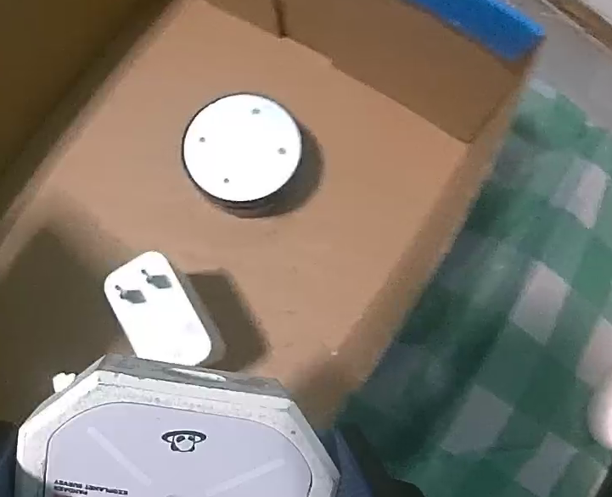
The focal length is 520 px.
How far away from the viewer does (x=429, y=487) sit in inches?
9.49

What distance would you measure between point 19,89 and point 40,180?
57 millimetres

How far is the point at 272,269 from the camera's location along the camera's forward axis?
0.273 m

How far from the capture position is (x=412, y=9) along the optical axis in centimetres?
21.6

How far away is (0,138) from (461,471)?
0.314 meters

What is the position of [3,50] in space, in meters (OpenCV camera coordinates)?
(-0.150, -0.109, 0.227)

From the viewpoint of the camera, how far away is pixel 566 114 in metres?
0.283

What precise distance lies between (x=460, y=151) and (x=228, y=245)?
0.469ft

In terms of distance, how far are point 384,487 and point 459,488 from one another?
18.4 cm

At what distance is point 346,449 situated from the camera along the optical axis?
10.3 centimetres

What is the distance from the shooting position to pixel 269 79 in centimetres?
29.7

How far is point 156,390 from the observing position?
9.3 centimetres

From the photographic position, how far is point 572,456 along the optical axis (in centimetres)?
25.8

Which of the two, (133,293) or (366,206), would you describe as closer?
(133,293)

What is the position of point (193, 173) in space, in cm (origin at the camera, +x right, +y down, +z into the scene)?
(-5.5, -3.8, 25.5)

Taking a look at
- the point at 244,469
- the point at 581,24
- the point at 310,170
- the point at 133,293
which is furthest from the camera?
the point at 581,24

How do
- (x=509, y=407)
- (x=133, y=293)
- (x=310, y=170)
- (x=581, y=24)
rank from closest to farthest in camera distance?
(x=133, y=293) < (x=509, y=407) < (x=310, y=170) < (x=581, y=24)

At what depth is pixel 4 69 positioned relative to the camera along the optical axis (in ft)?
0.772

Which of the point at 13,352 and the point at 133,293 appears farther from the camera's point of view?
the point at 13,352

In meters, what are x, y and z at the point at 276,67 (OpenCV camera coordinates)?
(-0.014, -0.108, 0.299)

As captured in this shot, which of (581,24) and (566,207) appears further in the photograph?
(581,24)

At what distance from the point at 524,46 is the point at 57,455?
0.213 meters

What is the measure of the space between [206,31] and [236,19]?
2.1 cm
